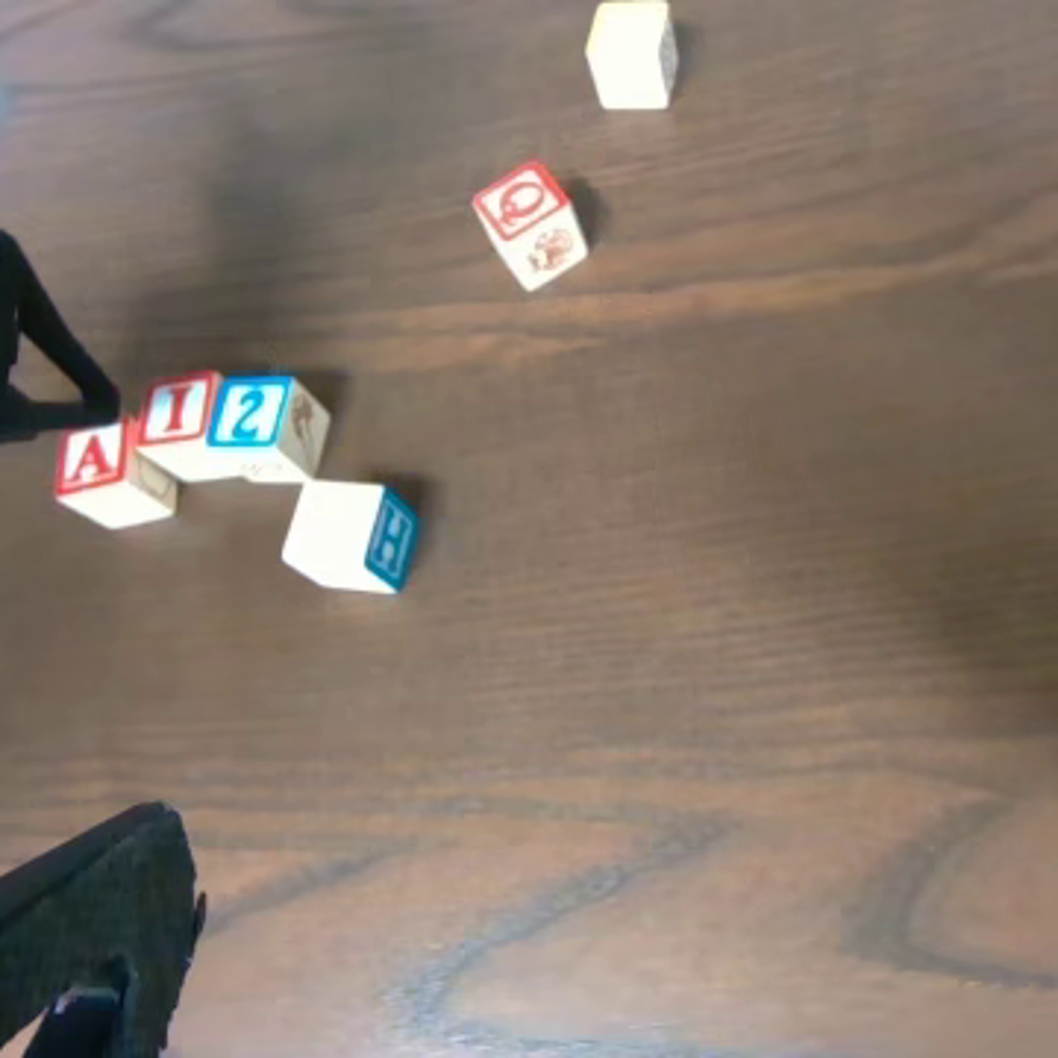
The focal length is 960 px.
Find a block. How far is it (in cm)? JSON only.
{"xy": [348, 548], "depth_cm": 31.6}
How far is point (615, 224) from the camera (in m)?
0.387
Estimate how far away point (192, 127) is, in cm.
46.0
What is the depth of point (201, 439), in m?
0.347
